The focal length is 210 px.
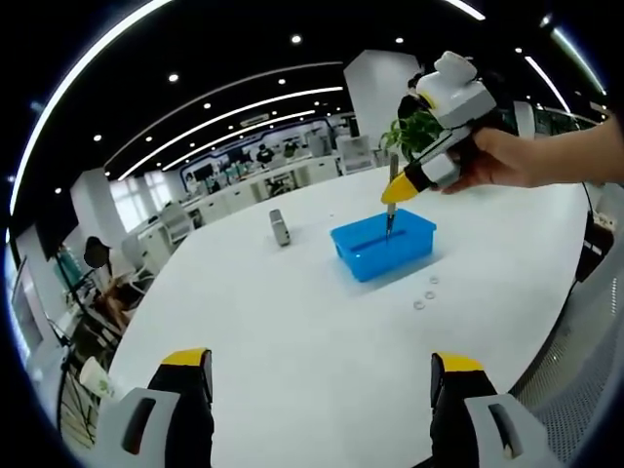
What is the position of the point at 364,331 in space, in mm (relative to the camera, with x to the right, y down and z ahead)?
(52, 99, 245)

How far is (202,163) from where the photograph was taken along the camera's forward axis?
4.412 m

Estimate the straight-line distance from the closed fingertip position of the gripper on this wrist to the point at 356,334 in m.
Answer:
0.140

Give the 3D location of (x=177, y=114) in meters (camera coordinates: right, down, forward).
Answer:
(-2.967, -2.820, 2.685)

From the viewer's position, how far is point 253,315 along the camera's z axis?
0.317m

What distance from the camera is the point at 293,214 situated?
27.96 inches

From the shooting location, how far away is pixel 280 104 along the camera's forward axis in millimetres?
4053

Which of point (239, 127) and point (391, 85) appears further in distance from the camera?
point (239, 127)

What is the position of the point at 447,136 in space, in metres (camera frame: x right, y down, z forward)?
(0.138, -0.131, 0.173)

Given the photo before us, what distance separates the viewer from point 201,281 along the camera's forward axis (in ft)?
1.528

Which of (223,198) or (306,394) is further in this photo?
(223,198)

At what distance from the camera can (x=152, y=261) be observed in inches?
92.93

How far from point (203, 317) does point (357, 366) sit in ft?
0.993

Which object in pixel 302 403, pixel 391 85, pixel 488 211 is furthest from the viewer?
pixel 391 85

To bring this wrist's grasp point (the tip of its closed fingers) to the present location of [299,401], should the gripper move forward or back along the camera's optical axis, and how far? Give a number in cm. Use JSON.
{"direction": "forward", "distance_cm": 6.4}

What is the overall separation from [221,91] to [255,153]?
204.3 centimetres

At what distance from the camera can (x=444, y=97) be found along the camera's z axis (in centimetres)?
12.6

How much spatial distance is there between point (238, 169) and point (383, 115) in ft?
12.294

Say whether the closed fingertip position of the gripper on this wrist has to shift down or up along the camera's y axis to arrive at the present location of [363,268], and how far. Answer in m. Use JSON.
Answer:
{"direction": "up", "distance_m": 0.034}

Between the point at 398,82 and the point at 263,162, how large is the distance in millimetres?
3702

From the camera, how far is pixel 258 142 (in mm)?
4503

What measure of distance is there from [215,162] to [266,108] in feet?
6.209

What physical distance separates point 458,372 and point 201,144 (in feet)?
19.644

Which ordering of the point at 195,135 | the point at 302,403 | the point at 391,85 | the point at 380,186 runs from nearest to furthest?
the point at 302,403, the point at 380,186, the point at 391,85, the point at 195,135

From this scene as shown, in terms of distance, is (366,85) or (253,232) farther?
(366,85)

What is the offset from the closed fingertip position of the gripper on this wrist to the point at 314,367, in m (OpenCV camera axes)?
(-0.014, 0.076, 0.100)

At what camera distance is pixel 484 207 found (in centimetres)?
43.8
